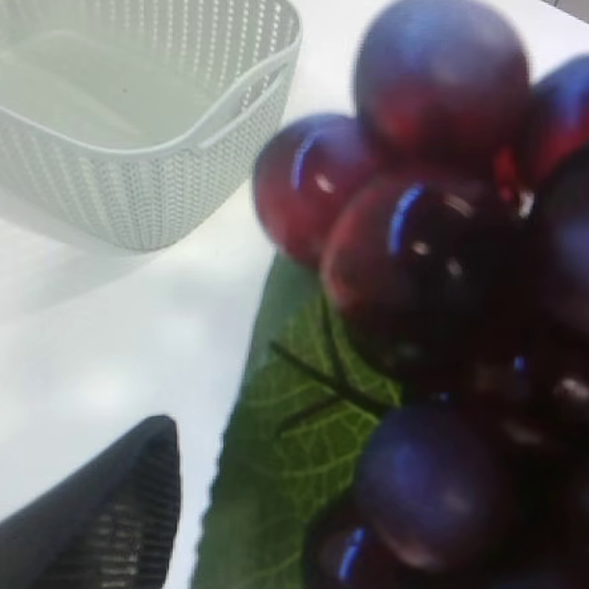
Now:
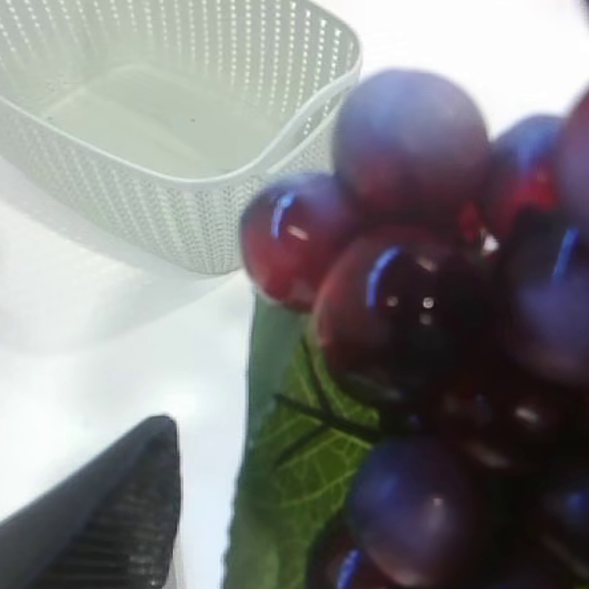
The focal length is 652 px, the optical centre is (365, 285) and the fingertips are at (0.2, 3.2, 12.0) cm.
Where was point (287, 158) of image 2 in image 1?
[221, 133]
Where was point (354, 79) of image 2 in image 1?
[294, 55]
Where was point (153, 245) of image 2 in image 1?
[76, 218]
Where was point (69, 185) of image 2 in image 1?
out of view
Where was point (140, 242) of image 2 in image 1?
[62, 214]
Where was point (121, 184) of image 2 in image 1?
[42, 152]
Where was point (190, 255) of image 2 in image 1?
[116, 230]
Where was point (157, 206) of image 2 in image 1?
[80, 177]
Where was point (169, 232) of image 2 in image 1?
[93, 204]
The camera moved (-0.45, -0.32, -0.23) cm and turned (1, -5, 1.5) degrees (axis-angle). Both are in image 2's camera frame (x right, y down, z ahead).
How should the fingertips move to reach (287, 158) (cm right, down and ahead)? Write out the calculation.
In image 1: (221, 133)
Lens distortion: small, but the shift is too small to rely on once the turn is undone
Depth ≈ 31.5 cm
Right of the camera = (x - centre x) * depth / focal length = (287 - 365) * 31.5 / 652 = -3.8 cm
Down from the camera = (y - centre y) * depth / focal length = (158 - 285) * 31.5 / 652 = -6.1 cm
Offset = (right, down, depth) - fingertips = (-3.8, -6.1, 31.5) - (0.2, 3.2, 12.0) = (-4.0, -9.3, 19.5) cm
Would the fingertips close on that exact spot? no
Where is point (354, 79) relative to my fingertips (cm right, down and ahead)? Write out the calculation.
In image 1: (294, 55)
Lens distortion: small
With the camera's turn undone = (294, 55) rotated by (-1, 5, -1.5) degrees = (346, 70)
Parallax in y = 70 - 79 = -9 px, too small to triangulate
Depth ≈ 33.3 cm
Right of the camera = (x - centre x) * depth / focal length = (354 - 365) * 33.3 / 652 = -0.6 cm
Down from the camera = (y - centre y) * depth / focal length = (79 - 285) * 33.3 / 652 = -10.5 cm
Offset = (right, down, depth) - fingertips = (-0.6, -10.5, 33.3) - (0.2, 3.2, 12.0) = (-0.8, -13.7, 21.3) cm
Would the fingertips close on that exact spot? no
